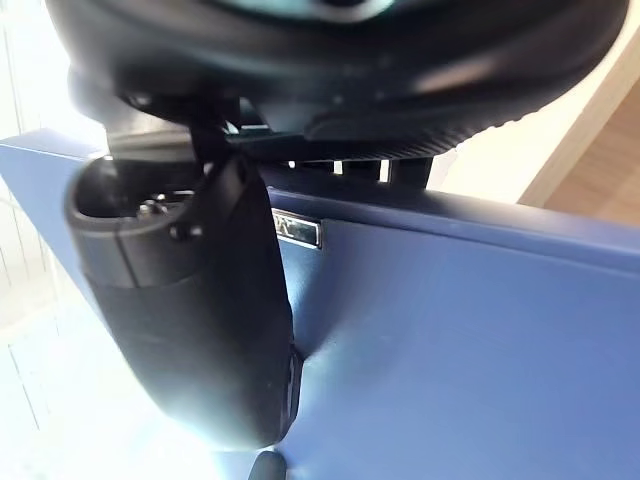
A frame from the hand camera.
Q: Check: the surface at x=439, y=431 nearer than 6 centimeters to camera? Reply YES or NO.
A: NO.
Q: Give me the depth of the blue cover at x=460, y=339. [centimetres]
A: 8.6 centimeters.
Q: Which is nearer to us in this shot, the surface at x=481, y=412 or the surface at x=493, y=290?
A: The surface at x=493, y=290.
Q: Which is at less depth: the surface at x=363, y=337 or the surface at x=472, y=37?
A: The surface at x=472, y=37.
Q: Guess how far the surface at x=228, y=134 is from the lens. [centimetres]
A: 6.7 centimeters.
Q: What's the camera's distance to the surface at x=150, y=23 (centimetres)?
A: 4.0 centimeters.
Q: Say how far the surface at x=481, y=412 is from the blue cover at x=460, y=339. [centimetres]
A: 3.2 centimeters.
